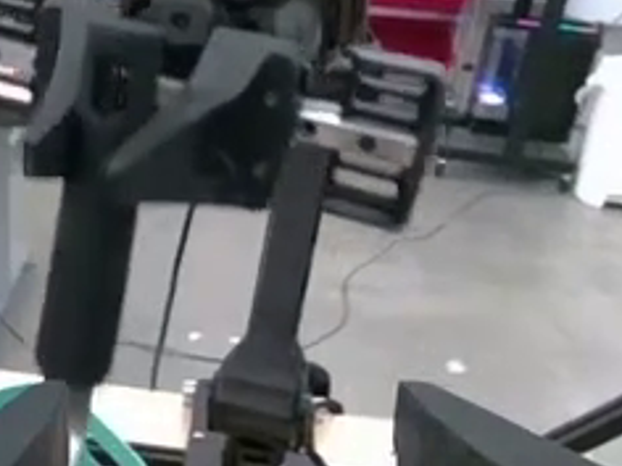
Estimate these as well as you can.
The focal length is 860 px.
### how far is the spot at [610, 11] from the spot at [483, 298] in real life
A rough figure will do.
The distance is about 68 inches.

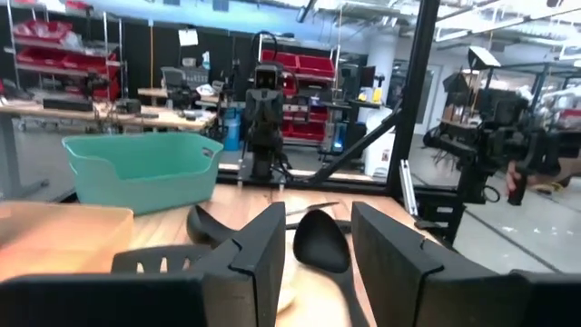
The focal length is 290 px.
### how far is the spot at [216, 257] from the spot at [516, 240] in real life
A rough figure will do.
The distance is about 136 inches.

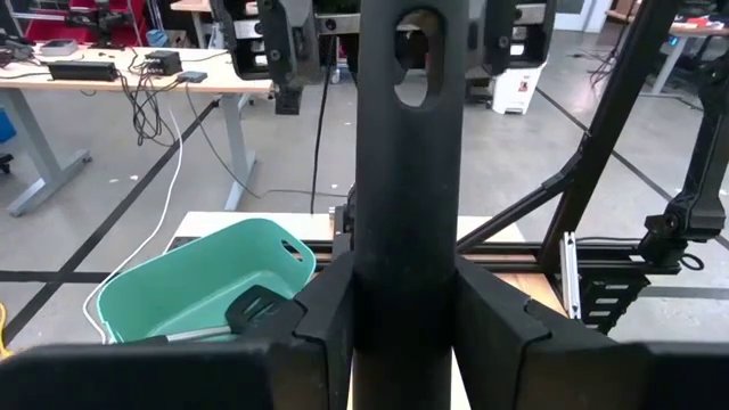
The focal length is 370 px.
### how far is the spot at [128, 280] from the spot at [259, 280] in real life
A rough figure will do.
The distance is about 8 inches.

